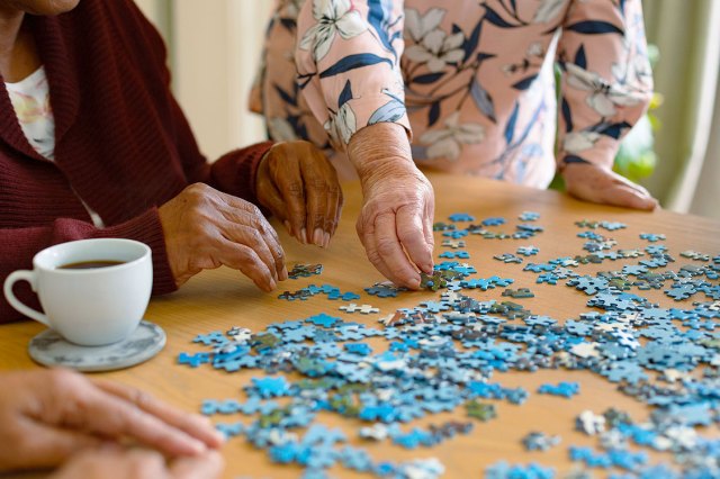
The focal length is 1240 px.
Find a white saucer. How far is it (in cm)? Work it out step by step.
Position in the image: (98, 354)
Endpoints: (30, 354), (164, 344)
Size in the image = √((164 - 30)² + (354 - 344)²) = 134 px
Actual size ≈ 10.8 cm
Distance from the camera = focal length · actual size / size in the image = 1240 · 10.8 / 134 = 99.9 cm
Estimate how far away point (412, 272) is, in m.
1.143
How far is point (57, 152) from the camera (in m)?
1.302
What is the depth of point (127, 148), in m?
1.376
